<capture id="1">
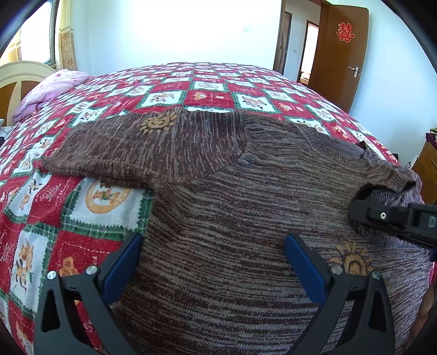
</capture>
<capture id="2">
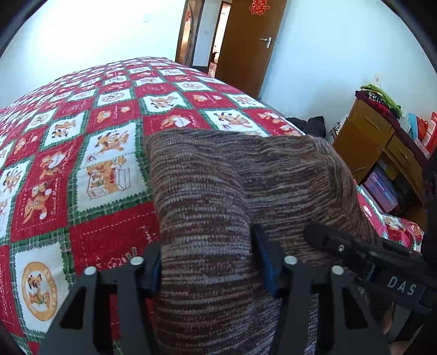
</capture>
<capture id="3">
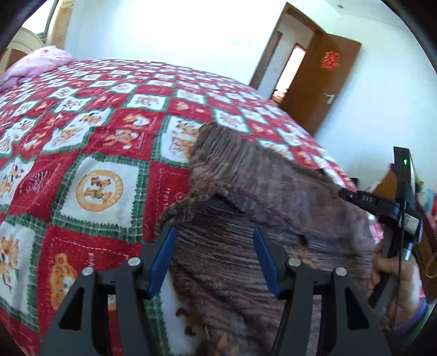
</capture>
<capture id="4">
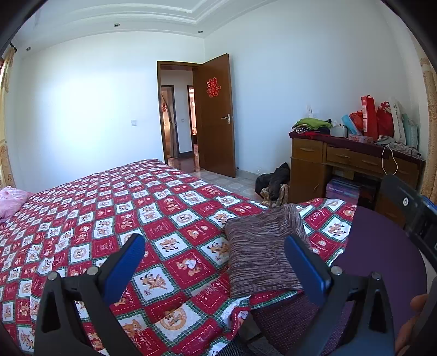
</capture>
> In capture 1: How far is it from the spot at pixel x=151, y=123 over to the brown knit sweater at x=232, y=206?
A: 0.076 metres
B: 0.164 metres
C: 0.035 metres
B
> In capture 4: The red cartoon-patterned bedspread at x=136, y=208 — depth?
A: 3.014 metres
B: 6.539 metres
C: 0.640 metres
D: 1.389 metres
C
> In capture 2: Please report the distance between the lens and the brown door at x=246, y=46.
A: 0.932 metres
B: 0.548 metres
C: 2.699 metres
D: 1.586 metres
D
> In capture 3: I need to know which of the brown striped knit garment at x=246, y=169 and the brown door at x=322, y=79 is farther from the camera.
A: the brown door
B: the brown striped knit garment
A
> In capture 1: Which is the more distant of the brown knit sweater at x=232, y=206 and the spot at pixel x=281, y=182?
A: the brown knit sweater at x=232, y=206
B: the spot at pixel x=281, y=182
B
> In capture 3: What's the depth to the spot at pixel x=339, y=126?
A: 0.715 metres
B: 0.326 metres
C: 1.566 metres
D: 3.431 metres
C
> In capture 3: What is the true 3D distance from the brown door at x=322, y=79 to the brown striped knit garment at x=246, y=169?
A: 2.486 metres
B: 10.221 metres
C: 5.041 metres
A
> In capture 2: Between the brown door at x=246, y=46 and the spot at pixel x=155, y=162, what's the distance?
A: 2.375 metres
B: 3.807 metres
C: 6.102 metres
A
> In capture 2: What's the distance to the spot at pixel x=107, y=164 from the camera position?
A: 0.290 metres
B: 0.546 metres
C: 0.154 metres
C
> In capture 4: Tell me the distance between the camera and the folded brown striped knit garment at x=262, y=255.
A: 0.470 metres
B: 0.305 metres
B
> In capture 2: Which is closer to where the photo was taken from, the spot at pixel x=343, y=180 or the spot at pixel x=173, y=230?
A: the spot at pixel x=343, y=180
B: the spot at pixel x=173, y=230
B
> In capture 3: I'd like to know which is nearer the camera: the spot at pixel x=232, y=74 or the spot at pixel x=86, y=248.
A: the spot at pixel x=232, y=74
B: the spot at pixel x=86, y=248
B
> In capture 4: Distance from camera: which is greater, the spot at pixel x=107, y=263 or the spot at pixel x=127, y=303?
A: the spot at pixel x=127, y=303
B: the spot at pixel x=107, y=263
A
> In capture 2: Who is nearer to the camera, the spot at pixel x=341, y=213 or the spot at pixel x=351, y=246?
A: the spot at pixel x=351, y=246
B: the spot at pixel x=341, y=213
A
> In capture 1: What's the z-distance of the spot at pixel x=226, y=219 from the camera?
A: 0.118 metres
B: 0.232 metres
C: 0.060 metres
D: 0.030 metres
A
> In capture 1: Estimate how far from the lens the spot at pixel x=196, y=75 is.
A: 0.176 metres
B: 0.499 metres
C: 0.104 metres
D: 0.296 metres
B
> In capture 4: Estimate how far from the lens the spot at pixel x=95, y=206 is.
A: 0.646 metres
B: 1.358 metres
A
